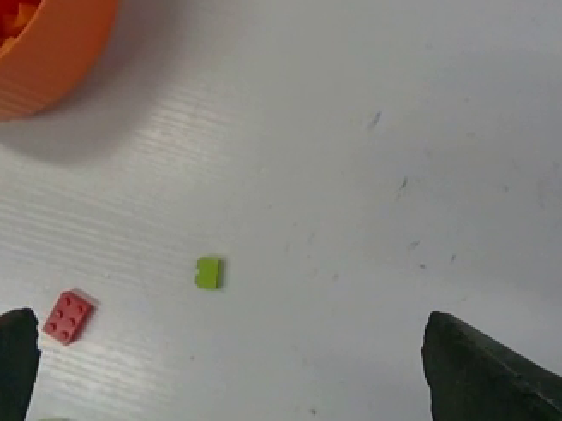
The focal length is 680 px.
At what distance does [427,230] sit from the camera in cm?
34.1

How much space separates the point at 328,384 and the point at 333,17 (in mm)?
187

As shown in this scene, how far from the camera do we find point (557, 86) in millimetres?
338

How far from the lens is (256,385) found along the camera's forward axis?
0.35 m

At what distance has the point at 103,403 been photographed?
0.35 metres

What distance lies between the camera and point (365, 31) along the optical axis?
346 mm

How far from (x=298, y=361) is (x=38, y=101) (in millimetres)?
182

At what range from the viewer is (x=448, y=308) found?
339mm

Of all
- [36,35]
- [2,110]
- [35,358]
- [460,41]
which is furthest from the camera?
[460,41]

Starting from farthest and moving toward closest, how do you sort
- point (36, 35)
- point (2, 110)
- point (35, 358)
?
1. point (2, 110)
2. point (36, 35)
3. point (35, 358)

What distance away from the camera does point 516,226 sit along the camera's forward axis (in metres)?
0.34

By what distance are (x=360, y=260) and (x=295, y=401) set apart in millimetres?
80

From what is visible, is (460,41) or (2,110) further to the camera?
(460,41)

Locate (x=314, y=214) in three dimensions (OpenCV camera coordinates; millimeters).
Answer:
(17, 2, 346)

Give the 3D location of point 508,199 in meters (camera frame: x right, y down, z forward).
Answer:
(0.112, -0.005, 0.338)

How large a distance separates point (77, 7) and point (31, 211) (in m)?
0.12

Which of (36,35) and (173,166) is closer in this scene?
(36,35)

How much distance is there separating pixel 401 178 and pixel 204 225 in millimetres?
103

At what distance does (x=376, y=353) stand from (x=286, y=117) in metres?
0.13

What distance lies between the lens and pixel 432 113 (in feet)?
1.12

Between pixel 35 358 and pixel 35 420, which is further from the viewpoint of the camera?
pixel 35 420

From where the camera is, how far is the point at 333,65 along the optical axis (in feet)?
1.14

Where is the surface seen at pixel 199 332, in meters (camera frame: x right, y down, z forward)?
(-0.043, 0.064, 0.350)
